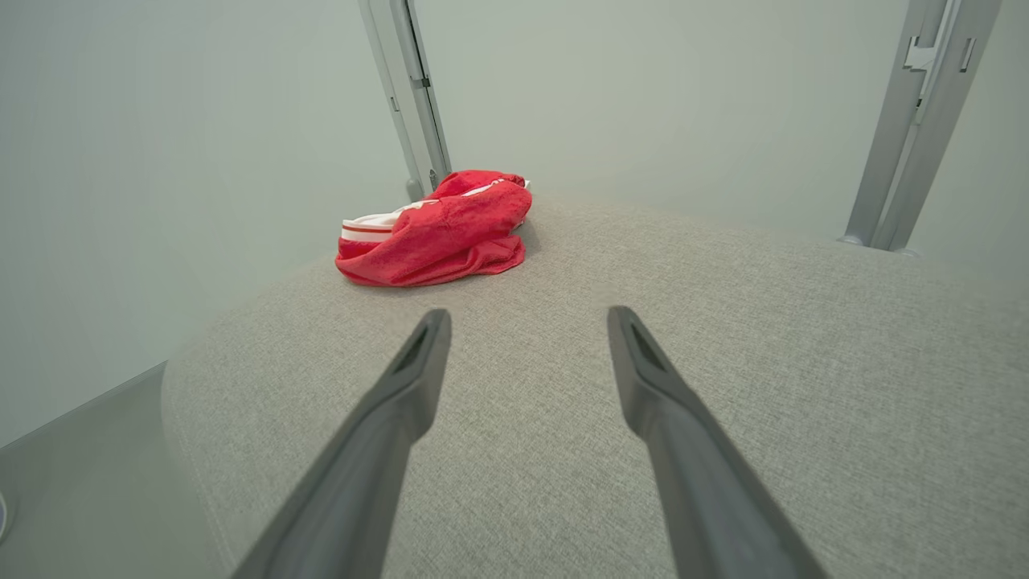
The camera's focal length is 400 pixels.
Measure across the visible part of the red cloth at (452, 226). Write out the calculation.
True size ≈ 19.4 cm
Endpoints: (338, 246), (525, 214)
Apparent size = √((525 - 338)² + (246 - 214)²) = 190 px
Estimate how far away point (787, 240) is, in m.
0.35
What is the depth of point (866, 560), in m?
0.15
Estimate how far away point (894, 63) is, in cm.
46.8
